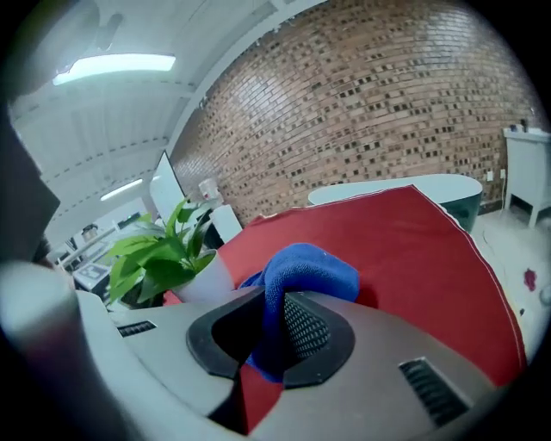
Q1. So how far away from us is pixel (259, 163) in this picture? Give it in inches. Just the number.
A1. 71.4

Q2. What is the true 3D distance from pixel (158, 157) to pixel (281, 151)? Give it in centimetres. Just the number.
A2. 470.8

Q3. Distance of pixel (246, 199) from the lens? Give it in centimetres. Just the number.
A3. 227.0

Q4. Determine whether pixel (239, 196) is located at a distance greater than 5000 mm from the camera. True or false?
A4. False

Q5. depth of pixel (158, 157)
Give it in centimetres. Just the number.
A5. 343.0

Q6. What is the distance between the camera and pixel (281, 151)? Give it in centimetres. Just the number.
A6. 157.6

